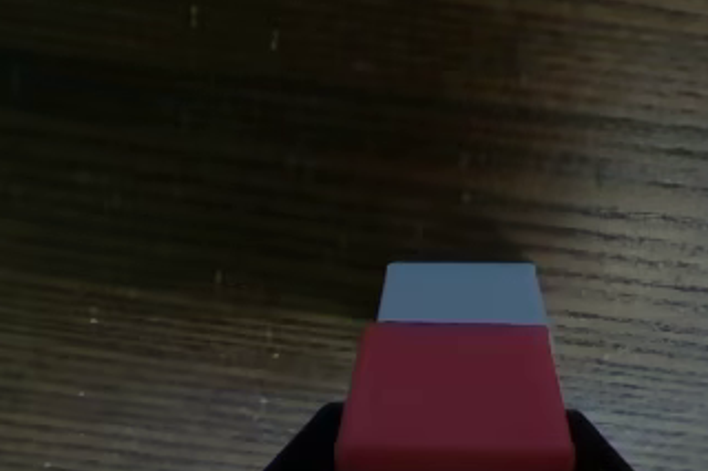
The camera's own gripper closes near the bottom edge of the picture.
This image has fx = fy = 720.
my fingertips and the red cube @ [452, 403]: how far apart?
approx. 1.4 centimeters

